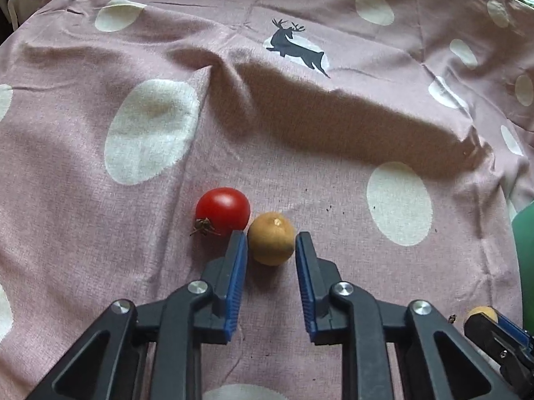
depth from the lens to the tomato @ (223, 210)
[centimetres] 12.4 cm
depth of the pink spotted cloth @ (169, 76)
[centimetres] 15.0 cm
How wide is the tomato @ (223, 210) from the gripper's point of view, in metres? 0.028 m
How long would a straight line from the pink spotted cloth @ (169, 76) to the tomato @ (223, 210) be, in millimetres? 96 mm
